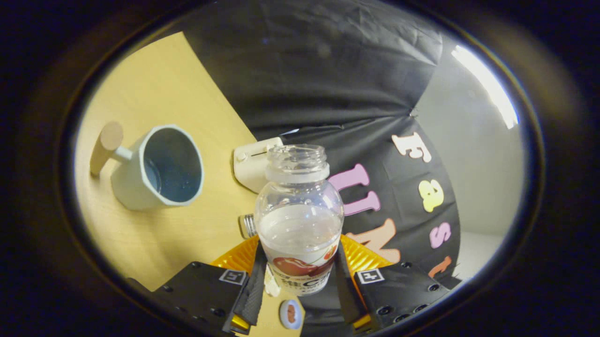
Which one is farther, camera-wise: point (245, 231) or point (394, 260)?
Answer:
point (394, 260)
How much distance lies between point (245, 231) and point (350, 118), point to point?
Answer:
117 cm
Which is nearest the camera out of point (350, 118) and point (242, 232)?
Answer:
point (242, 232)
